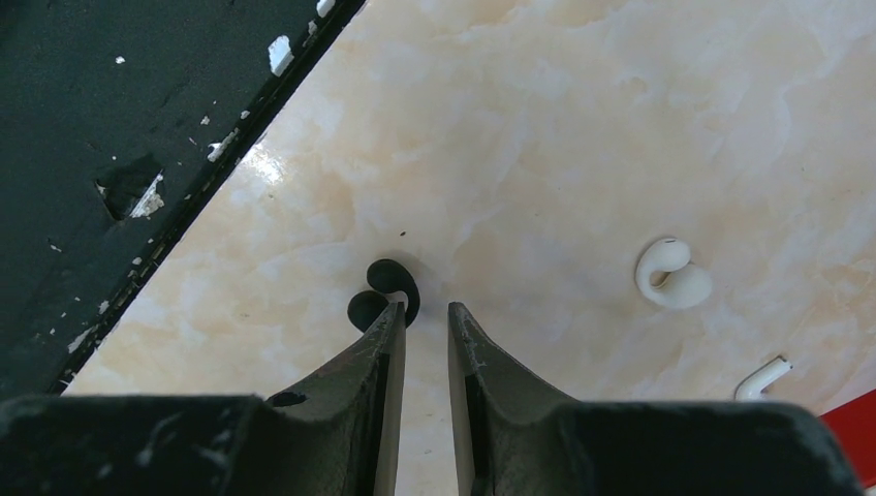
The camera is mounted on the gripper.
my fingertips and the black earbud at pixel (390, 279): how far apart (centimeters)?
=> 2
